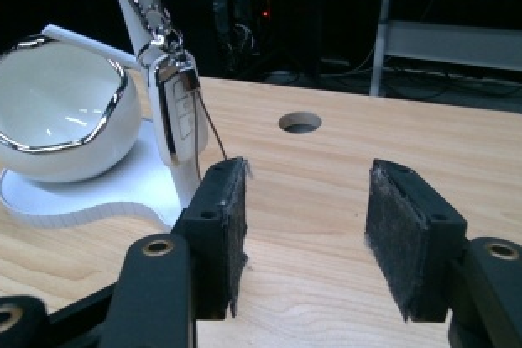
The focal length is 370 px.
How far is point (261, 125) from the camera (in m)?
0.422
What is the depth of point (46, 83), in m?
0.343
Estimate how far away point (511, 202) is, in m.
0.301
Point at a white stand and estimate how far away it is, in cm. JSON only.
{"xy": [133, 190], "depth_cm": 32.5}
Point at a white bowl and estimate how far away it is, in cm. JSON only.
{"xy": [54, 105], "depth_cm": 35.7}
